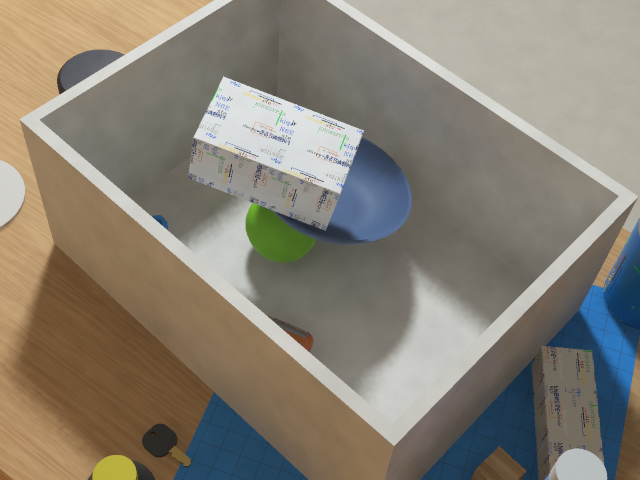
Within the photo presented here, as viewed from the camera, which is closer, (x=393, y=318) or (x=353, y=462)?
(x=353, y=462)

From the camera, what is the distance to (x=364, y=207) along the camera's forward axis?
885 mm

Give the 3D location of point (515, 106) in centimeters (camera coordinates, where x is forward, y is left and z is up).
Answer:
(215.7, -43.7, 29.9)

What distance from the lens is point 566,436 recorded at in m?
0.786

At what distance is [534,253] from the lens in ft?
2.905

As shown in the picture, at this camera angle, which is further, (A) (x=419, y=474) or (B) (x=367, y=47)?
(B) (x=367, y=47)

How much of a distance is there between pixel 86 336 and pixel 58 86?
0.934ft

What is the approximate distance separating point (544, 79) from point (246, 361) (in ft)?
5.425

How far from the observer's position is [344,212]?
0.874 metres

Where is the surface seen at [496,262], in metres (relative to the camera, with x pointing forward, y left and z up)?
(0.928, -0.170, -0.022)

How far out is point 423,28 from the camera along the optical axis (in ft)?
7.519

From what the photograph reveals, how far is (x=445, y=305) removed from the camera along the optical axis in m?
0.895

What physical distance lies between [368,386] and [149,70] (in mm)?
337

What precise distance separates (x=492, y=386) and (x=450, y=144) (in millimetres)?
227

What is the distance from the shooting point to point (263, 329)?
67.5 cm

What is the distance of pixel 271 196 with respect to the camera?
0.793 m
